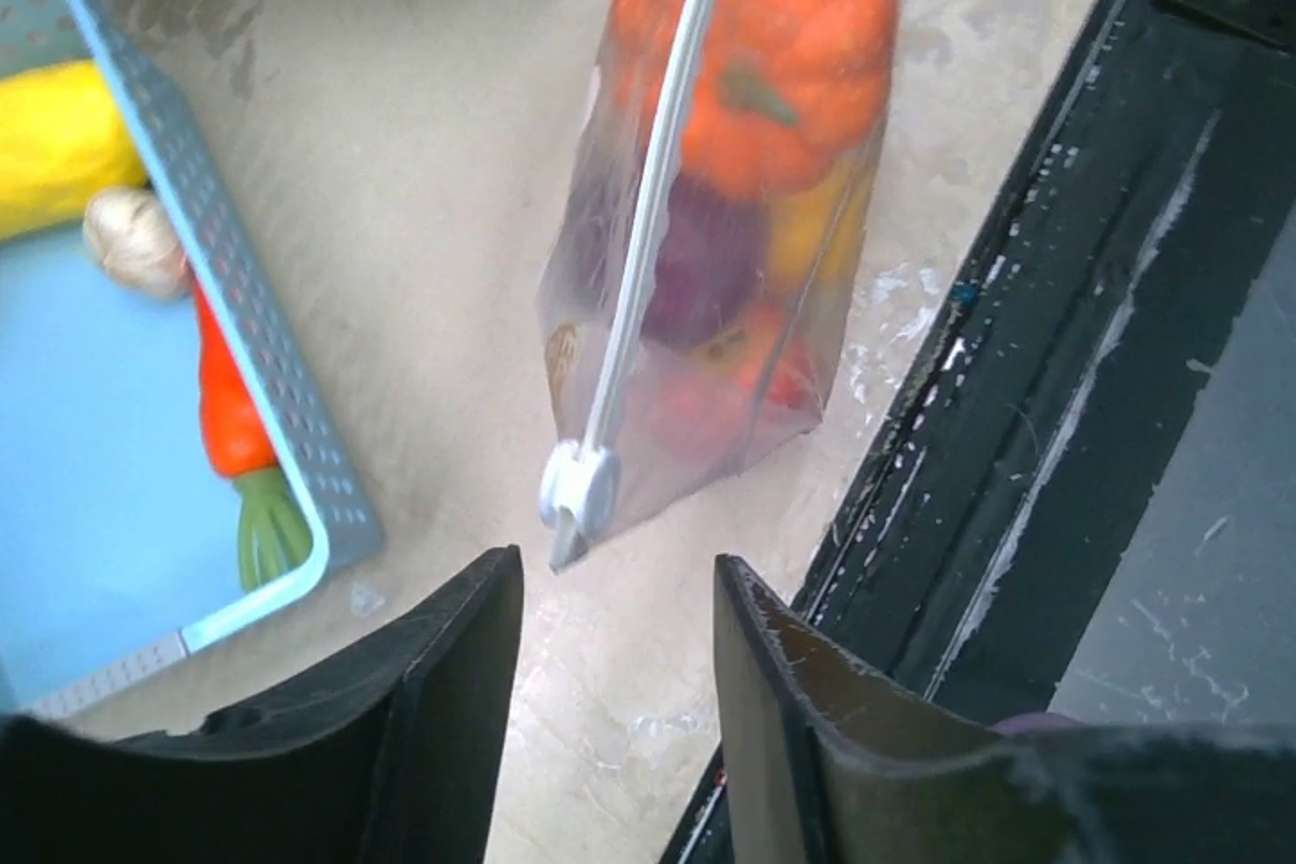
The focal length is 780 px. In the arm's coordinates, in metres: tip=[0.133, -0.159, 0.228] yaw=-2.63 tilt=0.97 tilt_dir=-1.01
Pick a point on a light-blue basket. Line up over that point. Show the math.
Light-blue basket: at (58, 504)
Spot straight below the gripper: (670, 546)
Gap right in the image ≈ -0.299 m
Gap up in the image ≈ 0.019 m
Image right, in the arm's axes = (cos(yaw), sin(yaw)) = (cos(-2.63), sin(-2.63)) = (-0.872, -0.490)
Image up, in the arm's axes = (-sin(yaw), cos(yaw)) = (0.490, -0.872)
Move = gap right · image right + gap up · image up = -0.299 · (-0.872, -0.490) + 0.019 · (0.490, -0.872) = (0.270, 0.130) m
Target = tip + move = (0.133, -0.159) + (0.270, 0.130) = (0.403, -0.029) m
Length of the move = √(0.270² + 0.130²) = 0.300 m
Already lined up (within 0.02 m)? 0.300 ≥ 0.02, so no
